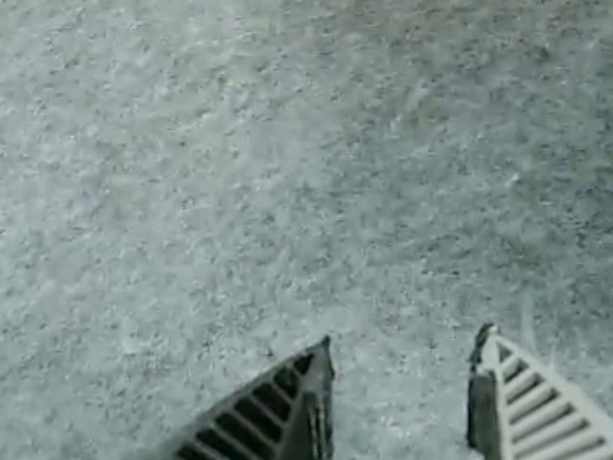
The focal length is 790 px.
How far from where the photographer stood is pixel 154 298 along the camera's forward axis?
9.50 inches

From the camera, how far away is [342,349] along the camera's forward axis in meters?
0.208

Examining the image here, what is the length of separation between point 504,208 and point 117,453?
123mm

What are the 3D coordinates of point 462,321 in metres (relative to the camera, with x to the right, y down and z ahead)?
(0.040, 0.023, 0.200)

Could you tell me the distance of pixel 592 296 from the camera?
190 mm

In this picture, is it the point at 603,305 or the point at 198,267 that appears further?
the point at 198,267

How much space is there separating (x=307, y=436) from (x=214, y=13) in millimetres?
224

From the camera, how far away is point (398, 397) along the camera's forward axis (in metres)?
0.195

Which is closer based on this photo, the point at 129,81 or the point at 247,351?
the point at 247,351

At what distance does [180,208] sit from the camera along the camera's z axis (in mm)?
258

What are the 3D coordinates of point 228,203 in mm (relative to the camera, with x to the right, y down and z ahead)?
(-24, -8, 252)

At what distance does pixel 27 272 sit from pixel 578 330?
0.175 metres

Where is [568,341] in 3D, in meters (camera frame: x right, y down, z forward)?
(0.063, 0.027, 0.187)

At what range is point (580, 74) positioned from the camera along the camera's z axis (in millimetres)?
230

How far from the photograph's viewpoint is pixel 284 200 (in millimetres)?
244

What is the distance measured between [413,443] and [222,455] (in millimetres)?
92

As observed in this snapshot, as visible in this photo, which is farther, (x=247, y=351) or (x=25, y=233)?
(x=25, y=233)

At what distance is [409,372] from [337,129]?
0.089 meters

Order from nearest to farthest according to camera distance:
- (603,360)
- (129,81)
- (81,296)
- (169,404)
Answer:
(603,360)
(169,404)
(81,296)
(129,81)

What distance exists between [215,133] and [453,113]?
8.2cm

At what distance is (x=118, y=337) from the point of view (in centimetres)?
23.8

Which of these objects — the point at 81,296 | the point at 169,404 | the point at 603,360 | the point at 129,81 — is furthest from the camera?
the point at 129,81

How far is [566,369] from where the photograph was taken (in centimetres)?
18.3
